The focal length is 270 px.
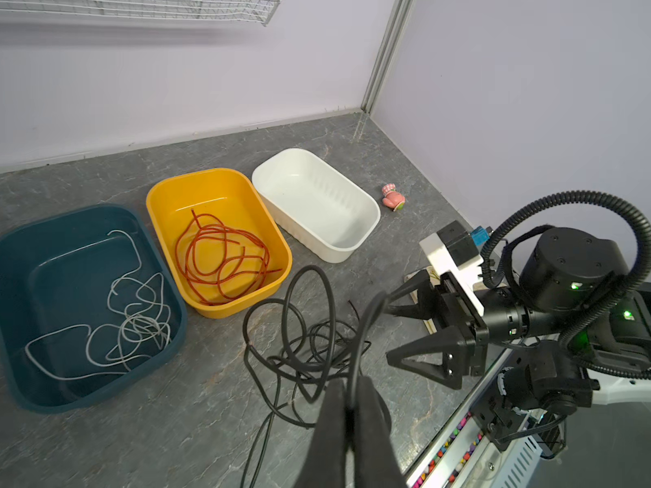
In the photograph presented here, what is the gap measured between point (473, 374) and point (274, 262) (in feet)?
1.119

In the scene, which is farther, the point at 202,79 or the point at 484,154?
the point at 484,154

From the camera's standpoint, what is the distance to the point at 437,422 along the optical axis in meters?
0.425

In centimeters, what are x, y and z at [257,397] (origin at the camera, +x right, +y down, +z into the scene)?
(-9.3, 20.1, 39.5)

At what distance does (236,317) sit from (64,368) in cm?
20.3

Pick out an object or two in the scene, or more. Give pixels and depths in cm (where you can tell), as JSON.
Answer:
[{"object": "red-orange cable", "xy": [219, 253]}, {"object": "teal plastic tub", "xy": [78, 236], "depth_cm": 43.4}, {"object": "grey marbled tabletop", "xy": [201, 401], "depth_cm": 38.0}, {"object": "yellow plastic tub", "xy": [202, 177], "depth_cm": 50.5}]

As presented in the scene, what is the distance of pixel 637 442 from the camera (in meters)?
0.475

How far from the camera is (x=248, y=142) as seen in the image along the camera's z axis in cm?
66.8

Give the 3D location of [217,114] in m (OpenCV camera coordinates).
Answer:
(-0.252, -0.286, 0.663)

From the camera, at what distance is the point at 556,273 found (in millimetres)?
232

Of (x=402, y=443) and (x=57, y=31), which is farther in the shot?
(x=57, y=31)

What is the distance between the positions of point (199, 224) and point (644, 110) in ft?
2.608

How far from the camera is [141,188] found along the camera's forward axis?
534 mm

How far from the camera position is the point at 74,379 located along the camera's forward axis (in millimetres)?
354

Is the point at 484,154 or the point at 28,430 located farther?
the point at 484,154

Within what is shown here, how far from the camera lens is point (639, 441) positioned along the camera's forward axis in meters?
0.477

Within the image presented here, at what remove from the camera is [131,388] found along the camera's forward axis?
37.3 centimetres

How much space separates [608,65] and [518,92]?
0.142 metres
